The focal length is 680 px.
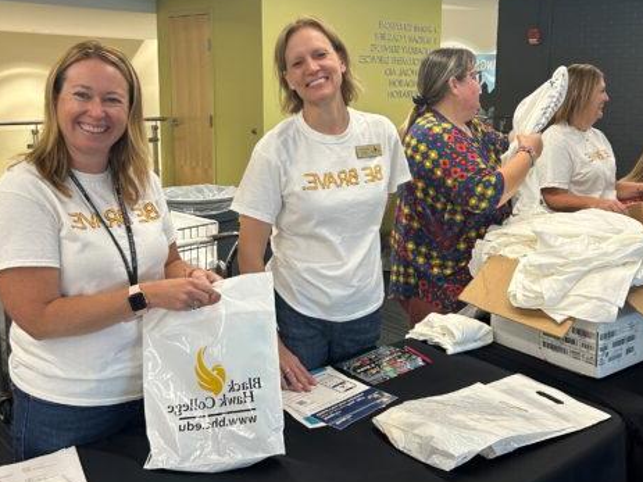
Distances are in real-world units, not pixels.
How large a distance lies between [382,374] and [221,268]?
1.08 meters

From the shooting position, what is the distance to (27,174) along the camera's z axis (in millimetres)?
1215

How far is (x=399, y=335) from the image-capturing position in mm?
3989

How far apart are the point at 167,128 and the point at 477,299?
18.0 ft

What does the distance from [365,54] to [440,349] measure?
16.1ft

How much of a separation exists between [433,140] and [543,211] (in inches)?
19.3

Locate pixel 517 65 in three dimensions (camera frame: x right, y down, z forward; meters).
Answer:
(2.46, -2.20, 8.47)

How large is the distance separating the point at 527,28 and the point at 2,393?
7358mm

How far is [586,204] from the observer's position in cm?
240

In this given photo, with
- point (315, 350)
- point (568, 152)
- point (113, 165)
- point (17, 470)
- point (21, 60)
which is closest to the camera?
point (17, 470)

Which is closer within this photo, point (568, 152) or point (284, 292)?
point (284, 292)

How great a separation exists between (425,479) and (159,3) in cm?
615

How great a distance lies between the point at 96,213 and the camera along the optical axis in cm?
127

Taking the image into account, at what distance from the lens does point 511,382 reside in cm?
143

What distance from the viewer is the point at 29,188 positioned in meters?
1.19

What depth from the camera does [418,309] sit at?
2.06m

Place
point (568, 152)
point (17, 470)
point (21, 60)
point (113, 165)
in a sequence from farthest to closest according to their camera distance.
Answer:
point (21, 60) → point (568, 152) → point (113, 165) → point (17, 470)

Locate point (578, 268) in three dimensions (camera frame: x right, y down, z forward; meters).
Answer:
(0.56, 0.06, 1.47)

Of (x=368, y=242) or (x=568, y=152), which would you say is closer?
(x=368, y=242)

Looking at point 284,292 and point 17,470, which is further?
point 284,292

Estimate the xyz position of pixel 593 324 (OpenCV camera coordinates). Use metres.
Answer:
(0.59, 0.18, 1.45)

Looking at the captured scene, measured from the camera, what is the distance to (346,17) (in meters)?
5.92

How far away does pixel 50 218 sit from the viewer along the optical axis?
1.20 m
